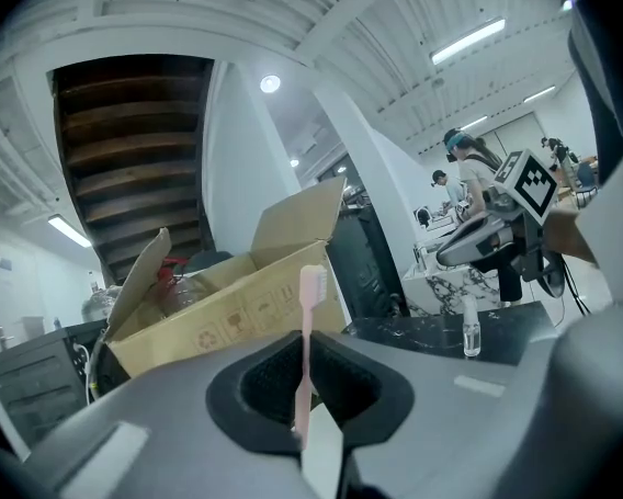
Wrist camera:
Estimate how far from the lens the point at (448, 283) is. Report lengths in cm. Just the number. 63
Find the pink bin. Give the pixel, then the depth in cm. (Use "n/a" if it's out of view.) n/a
Where in the image do you see a toothbrush, and how far from the camera (in cm)? (Use "n/a" if it's out of view.) (306, 339), 11cm
